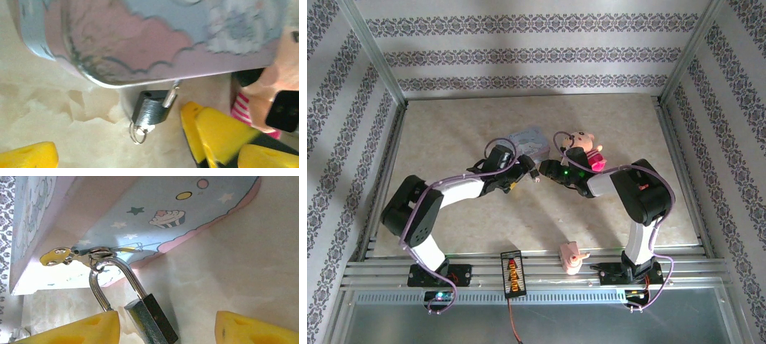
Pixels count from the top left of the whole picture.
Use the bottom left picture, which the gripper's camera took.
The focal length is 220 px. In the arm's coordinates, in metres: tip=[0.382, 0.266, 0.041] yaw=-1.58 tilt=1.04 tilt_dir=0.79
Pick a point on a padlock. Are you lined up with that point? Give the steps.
Padlock: pixel (149, 323)
Going straight down, the gripper lands at: (210, 315)
Offset right in the image ≈ -0.026 m
Offset up in the image ≈ -0.005 m
Image right, in the arm's axes = (cos(yaw), sin(yaw)) = (cos(-1.58), sin(-1.58)) = (-0.009, -1.000)
Image up, in the arm's axes = (-sin(yaw), cos(yaw)) = (1.000, -0.009)
Move = offset right × image right + offset up × image up = -0.026 × (-0.009, -1.000) + (-0.005) × (1.000, -0.009) = (-0.005, 0.026) m
New position = tip + move = (0.382, 0.266) + (-0.005, 0.026) = (0.377, 0.292) m
Distance to move = √((-0.005)² + 0.026²) = 0.026 m
Lined up (within 0.02 m)? 0.026 ≥ 0.02, so no
